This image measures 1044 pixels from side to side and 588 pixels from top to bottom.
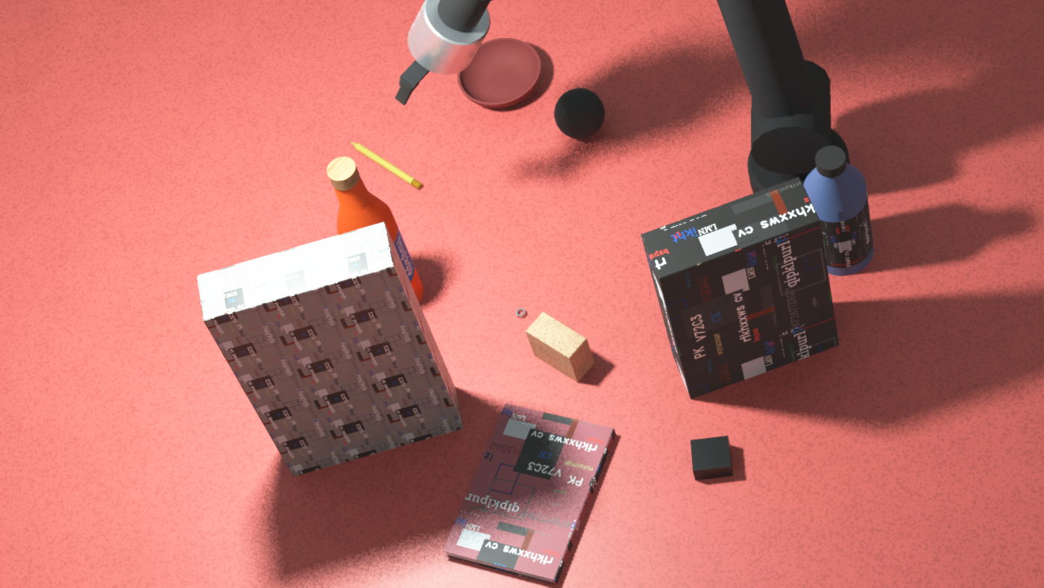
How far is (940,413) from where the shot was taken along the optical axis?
7.355 feet

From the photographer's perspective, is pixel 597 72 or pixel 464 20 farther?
pixel 597 72

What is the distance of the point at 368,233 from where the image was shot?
2.121 meters

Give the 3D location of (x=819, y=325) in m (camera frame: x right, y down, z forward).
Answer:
(0.299, 0.032, 2.267)

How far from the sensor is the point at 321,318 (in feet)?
7.011

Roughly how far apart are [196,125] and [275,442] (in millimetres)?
514

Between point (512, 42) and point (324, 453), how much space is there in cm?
55.7

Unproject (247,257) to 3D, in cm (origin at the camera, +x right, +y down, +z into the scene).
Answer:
(-30.8, -4.1, 252.2)

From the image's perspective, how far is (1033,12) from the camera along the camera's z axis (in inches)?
98.20

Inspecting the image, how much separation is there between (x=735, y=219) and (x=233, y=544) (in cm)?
62.4

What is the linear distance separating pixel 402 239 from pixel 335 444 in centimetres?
22.9

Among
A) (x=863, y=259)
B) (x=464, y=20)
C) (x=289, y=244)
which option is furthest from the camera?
(x=289, y=244)

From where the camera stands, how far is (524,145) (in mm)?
2532

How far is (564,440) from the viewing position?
2.295 meters

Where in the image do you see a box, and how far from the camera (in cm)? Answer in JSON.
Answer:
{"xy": [743, 287], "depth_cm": 217.6}

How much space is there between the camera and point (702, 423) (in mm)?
2289

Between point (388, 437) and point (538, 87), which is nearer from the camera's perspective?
point (388, 437)

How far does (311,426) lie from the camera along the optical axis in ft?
7.482

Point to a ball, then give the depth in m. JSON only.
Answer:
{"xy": [579, 113], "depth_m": 2.477}
